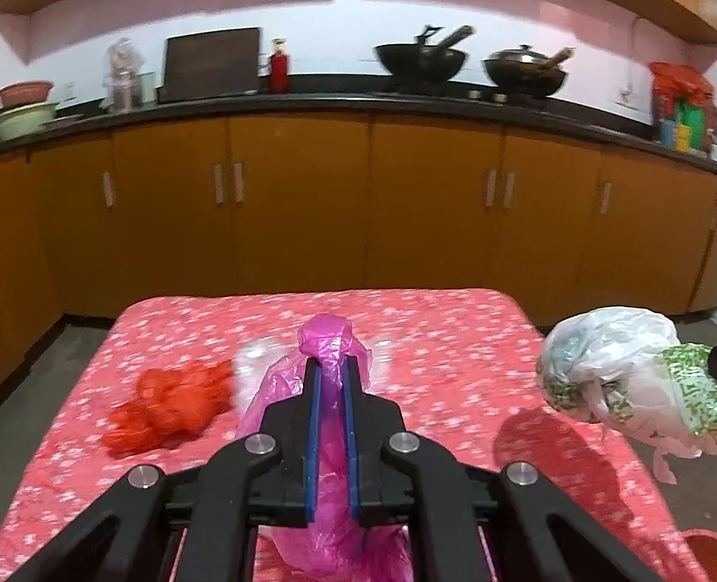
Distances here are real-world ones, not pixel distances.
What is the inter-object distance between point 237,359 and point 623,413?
0.936 ft

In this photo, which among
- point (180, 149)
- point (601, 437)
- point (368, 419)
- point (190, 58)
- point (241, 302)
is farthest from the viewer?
point (190, 58)

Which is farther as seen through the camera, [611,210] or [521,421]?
[611,210]

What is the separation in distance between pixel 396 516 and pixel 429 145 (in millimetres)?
999

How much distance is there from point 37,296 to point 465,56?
5.462 feet

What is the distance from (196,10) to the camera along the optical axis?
1137 mm

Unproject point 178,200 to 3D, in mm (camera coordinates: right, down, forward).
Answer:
(-512, -258, 973)

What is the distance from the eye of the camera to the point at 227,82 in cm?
125.1

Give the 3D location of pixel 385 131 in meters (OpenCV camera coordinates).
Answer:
(0.076, -0.415, 0.927)

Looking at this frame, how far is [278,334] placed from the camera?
43.2 centimetres

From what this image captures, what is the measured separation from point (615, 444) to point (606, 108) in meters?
1.79

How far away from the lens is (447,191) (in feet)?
3.32

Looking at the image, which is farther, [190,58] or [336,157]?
[190,58]

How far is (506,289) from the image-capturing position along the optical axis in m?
1.18

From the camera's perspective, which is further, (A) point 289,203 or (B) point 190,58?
(B) point 190,58

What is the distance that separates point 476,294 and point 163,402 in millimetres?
428

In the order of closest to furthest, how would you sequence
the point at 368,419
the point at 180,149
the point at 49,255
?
the point at 368,419, the point at 180,149, the point at 49,255

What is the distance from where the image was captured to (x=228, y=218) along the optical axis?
1009 mm

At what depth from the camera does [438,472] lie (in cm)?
7.0

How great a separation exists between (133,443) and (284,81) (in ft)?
4.53

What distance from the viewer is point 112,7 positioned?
1056mm

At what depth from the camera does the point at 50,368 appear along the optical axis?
0.96 meters

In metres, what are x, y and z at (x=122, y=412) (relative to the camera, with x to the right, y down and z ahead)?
(-0.188, 0.100, 0.251)
